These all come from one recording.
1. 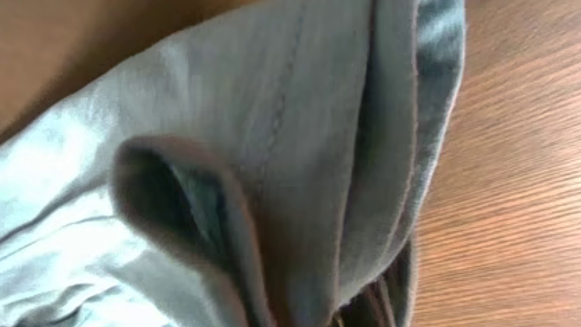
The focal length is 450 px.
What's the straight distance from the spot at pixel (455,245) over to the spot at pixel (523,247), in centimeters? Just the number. 2.3
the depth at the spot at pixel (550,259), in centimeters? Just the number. 16.0
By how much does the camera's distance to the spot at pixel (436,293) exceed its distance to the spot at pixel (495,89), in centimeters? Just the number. 5.4
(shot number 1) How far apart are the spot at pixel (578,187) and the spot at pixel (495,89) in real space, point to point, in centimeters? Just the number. 4.3
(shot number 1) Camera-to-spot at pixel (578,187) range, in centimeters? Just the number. 14.2
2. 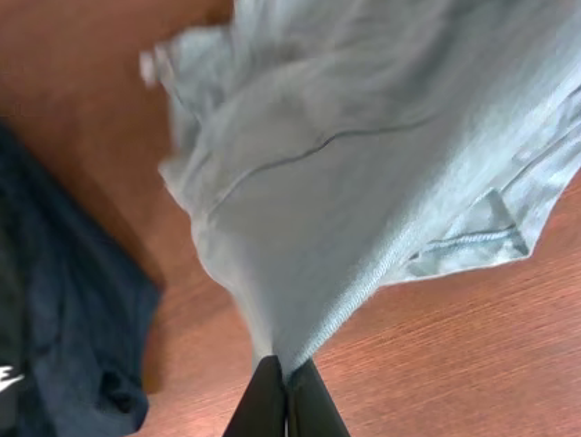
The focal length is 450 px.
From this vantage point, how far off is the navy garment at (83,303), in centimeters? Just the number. 30.5
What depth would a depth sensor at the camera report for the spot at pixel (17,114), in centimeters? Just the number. 33.9
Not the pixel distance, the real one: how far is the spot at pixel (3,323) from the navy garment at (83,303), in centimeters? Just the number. 5.2
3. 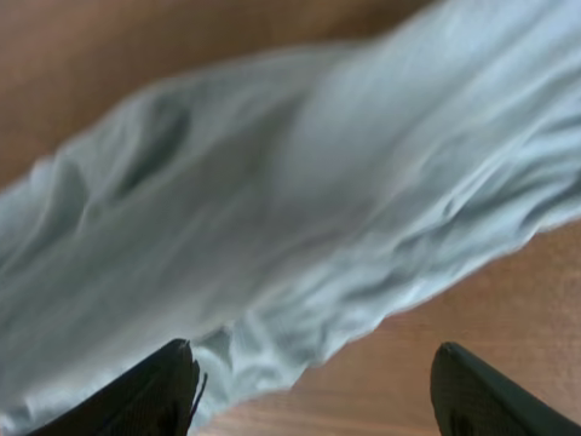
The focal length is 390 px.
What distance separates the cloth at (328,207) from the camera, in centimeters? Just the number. 18.0
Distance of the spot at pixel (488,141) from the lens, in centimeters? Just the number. 15.2
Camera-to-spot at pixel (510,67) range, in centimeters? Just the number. 14.8
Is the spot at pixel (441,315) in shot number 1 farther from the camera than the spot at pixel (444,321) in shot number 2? Nope
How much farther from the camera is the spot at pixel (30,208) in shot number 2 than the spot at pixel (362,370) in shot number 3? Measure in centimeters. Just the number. 12.2
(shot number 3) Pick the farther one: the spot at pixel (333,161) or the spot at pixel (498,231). spot at pixel (333,161)
